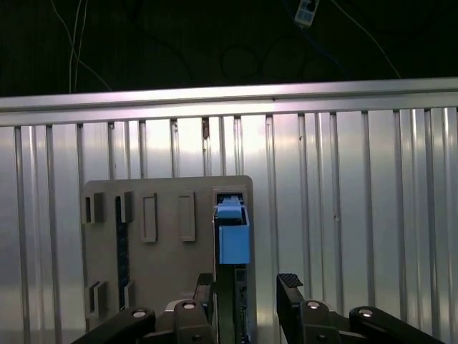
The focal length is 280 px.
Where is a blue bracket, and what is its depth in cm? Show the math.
Pixel: (231, 211)
Endpoints: (219, 231), (249, 229)
Apparent span = sqrt((249 - 219)^2 + (231 - 229)^2) = 30 px
Real span ≈ 2.1 cm
Depth = focal length * real span / apparent span = 280 * 2.1 / 30 = 19.6 cm
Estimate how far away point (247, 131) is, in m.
0.355
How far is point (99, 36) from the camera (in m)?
1.203
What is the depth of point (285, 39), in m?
1.175
